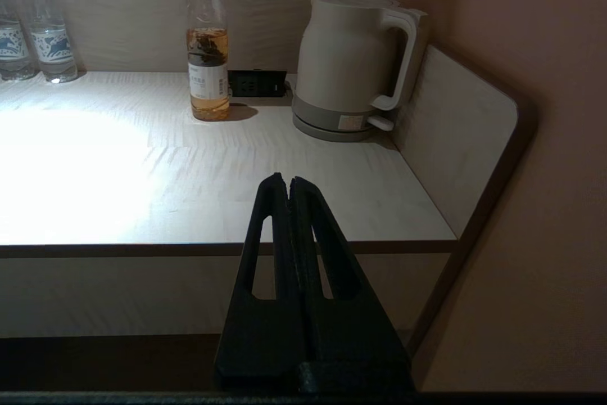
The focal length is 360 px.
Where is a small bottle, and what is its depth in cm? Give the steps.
Location: (57, 62)
Edges: (34, 44), (67, 35)
Apparent size = √((67 - 34)² + (44 - 35)²) = 34 px
Physical size ≈ 6.3 cm
Distance from the camera = focal length × physical size / apparent size = 360 × 6.3 / 34 = 66.7 cm
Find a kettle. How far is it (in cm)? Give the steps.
Location: (347, 57)
Edges: (299, 61), (415, 78)
Apparent size = √((415 - 299)² + (78 - 61)²) = 117 px
Physical size ≈ 16.6 cm
Distance from the camera = focal length × physical size / apparent size = 360 × 16.6 / 117 = 51.1 cm
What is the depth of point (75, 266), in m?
0.386
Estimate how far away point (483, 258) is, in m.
0.408
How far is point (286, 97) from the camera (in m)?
0.681
